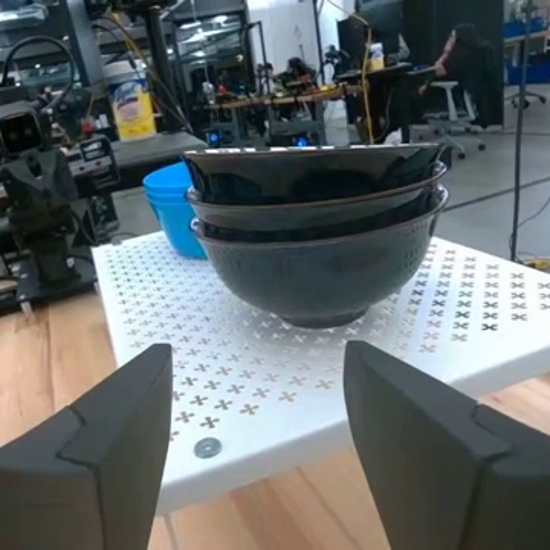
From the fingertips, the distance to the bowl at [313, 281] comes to 9.6 cm.
